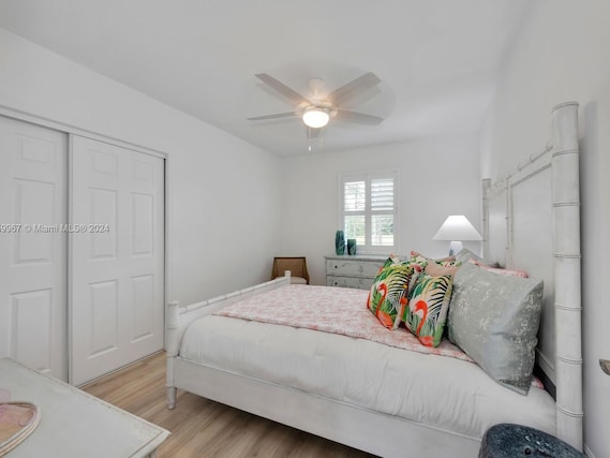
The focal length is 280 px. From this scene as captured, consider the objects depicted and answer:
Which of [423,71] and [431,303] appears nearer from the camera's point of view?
[431,303]

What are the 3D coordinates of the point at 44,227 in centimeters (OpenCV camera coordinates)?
(-190, -1, 213)

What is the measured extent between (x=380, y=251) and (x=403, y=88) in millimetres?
2304

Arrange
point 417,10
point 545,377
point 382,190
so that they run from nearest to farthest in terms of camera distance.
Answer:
point 545,377, point 417,10, point 382,190

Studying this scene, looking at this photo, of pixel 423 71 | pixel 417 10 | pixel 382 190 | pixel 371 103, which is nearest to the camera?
pixel 417 10

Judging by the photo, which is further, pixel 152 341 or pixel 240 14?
pixel 152 341

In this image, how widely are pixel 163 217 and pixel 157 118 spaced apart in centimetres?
97

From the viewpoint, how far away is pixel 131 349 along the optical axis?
265cm

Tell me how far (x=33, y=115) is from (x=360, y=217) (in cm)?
359

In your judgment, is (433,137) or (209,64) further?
(433,137)

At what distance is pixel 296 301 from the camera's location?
2.29m

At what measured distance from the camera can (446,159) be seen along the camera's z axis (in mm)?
3676

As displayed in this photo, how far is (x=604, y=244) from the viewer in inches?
34.1

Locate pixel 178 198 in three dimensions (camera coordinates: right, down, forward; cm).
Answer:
(-134, -32, 302)

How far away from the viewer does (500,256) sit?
211cm

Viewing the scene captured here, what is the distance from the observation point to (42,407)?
107 cm

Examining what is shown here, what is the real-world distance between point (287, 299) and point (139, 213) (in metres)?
1.64

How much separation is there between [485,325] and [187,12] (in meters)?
2.32

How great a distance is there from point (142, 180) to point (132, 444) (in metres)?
2.39

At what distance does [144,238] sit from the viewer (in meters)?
2.76

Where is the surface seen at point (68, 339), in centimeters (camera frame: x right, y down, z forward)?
(-182, 85, 224)

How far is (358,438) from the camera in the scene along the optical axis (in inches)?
54.4

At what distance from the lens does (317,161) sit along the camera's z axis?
455 centimetres
